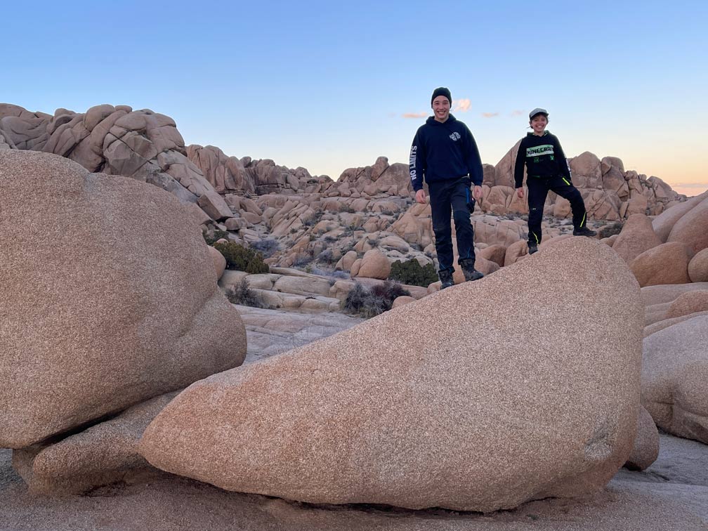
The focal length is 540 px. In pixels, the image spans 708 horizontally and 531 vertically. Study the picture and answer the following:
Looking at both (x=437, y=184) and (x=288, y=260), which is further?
(x=288, y=260)

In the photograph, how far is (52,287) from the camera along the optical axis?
12.6ft

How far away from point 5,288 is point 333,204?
40.6 meters

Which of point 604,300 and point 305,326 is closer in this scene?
point 604,300

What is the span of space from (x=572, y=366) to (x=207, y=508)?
8.43 feet

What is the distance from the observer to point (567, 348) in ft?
11.8

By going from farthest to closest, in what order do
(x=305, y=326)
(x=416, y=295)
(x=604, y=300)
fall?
1. (x=416, y=295)
2. (x=305, y=326)
3. (x=604, y=300)

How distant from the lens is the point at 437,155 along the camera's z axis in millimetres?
6281

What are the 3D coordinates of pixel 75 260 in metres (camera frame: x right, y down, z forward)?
(-2.03, -0.03, 3.96)

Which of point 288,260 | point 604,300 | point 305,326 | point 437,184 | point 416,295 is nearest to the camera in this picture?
point 604,300

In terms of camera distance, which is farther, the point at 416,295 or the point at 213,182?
the point at 213,182

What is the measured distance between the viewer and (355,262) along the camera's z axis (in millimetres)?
21891

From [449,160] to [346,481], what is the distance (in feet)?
13.4

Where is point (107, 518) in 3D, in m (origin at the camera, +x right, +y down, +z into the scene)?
(-1.54, 1.58, 3.39)

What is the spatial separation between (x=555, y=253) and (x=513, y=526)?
1879mm

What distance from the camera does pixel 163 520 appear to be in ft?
11.1

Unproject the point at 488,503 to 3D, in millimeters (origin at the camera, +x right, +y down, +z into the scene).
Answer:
(853, 1512, 3441)

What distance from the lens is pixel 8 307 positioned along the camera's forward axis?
3.77 m

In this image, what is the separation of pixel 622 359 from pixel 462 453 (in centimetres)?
134

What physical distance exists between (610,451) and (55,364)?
12.4 ft

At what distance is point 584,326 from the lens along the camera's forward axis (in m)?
3.69

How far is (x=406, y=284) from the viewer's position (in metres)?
19.6

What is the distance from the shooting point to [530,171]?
282 inches
